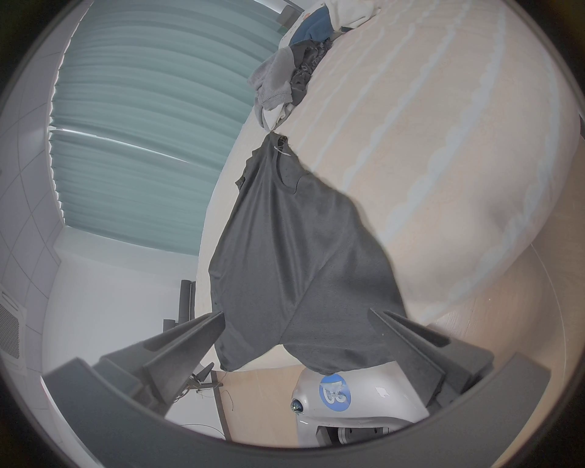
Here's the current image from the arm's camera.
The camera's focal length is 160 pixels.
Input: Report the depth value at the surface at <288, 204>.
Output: 9.8in
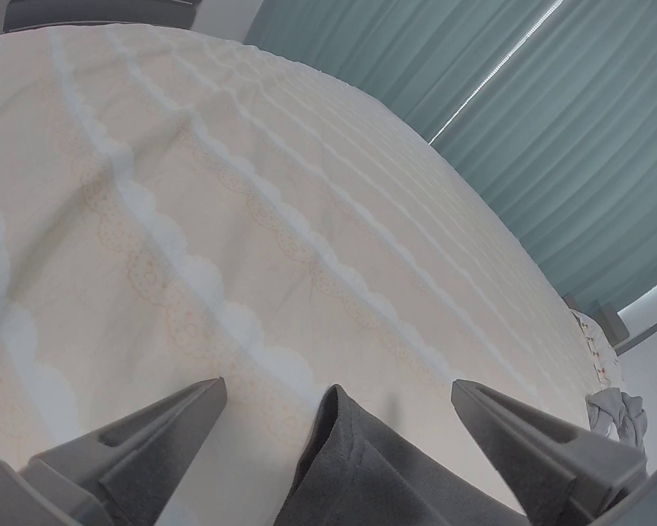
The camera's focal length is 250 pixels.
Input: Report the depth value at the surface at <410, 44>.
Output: 43.2in
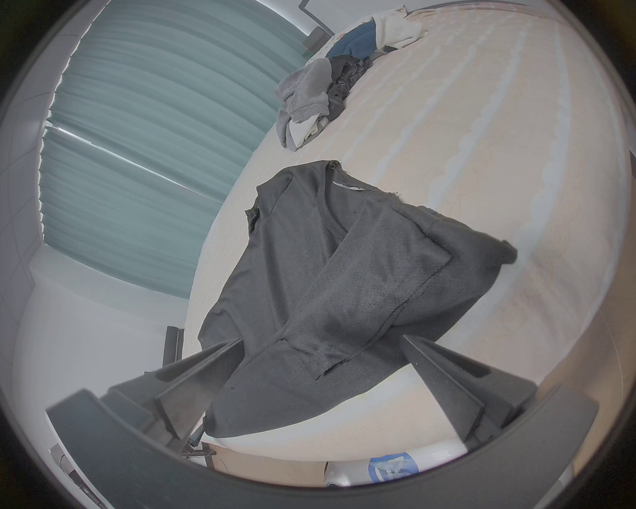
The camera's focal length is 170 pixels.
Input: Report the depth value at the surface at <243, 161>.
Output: 54.4in
